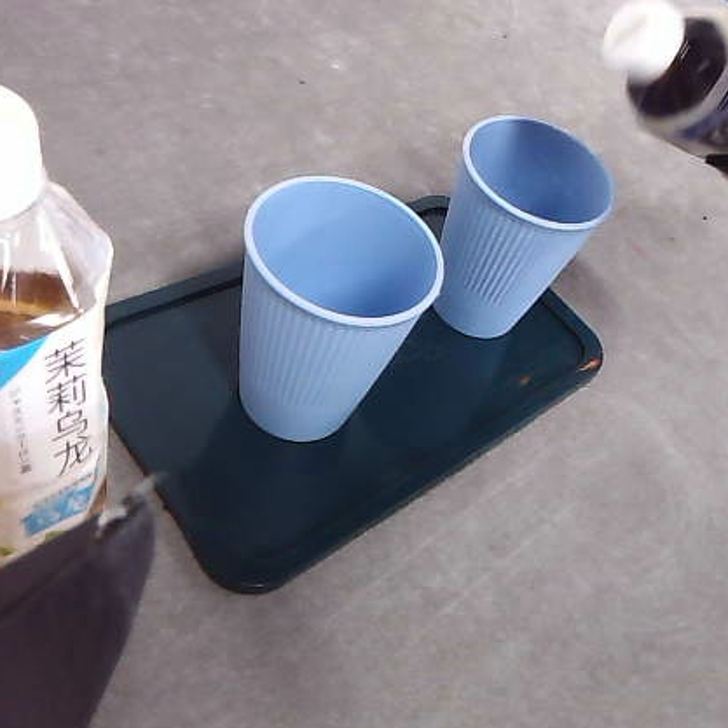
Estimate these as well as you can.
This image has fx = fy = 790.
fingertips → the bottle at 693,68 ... 0.239 metres.
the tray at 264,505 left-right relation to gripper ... Left.
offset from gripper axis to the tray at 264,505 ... Left by 0.083 metres and down by 0.129 metres.
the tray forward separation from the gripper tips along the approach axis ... 0.198 metres.
